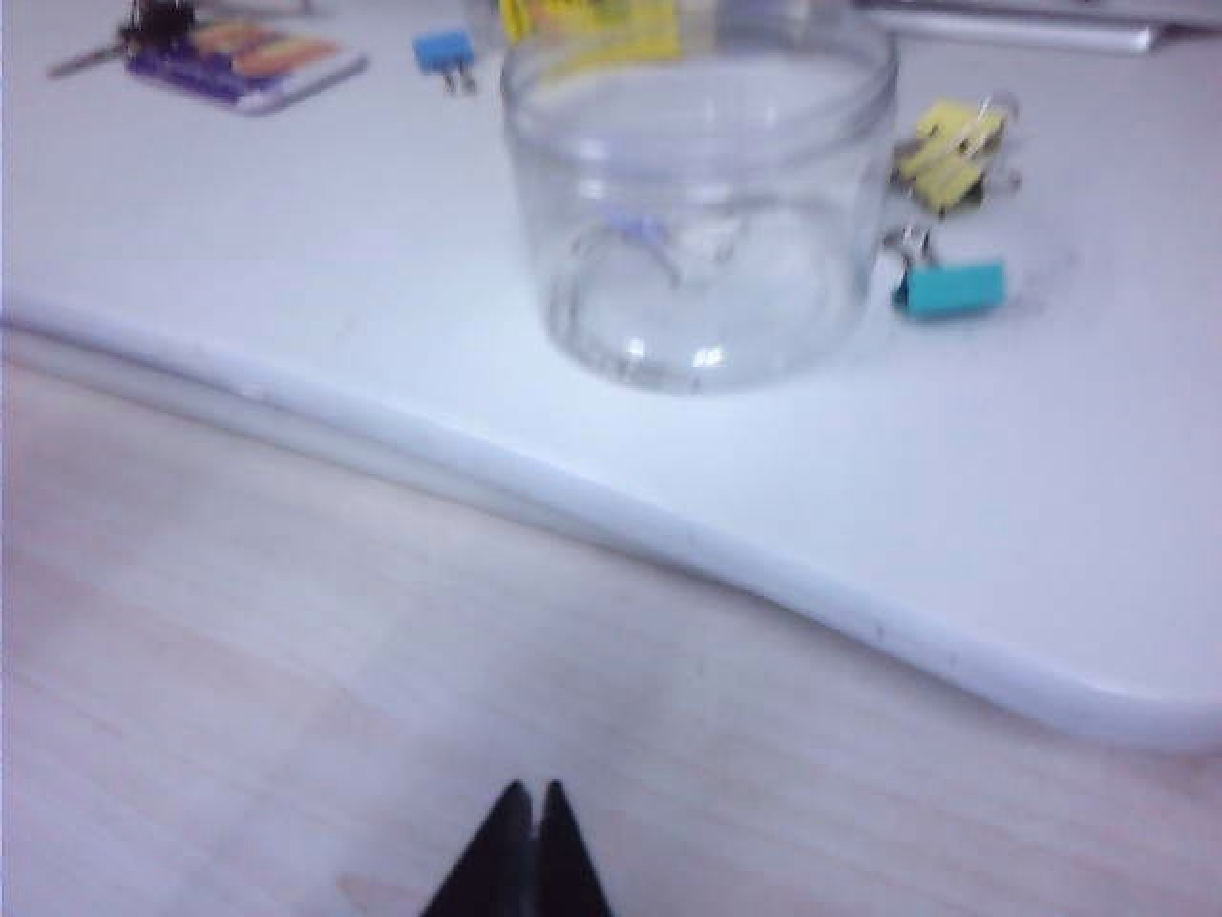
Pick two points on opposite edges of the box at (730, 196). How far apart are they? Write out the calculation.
True size ~ 9.4 cm
Edge pixels: (520, 196), (888, 196)
Size in the image = 888 - 520 = 368 px
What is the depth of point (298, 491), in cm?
29.8
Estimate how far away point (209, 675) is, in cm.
24.8
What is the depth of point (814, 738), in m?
0.220
